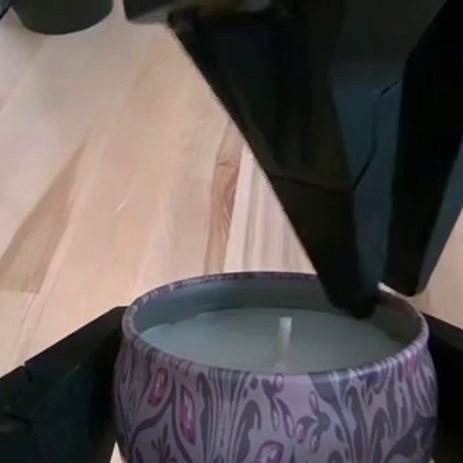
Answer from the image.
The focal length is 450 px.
How far do the arm's fingertips sit from the small round candle cup at (x=297, y=414)? A rough figure will do. Reply in plain English.

Around 2 inches to the small round candle cup at (x=297, y=414).

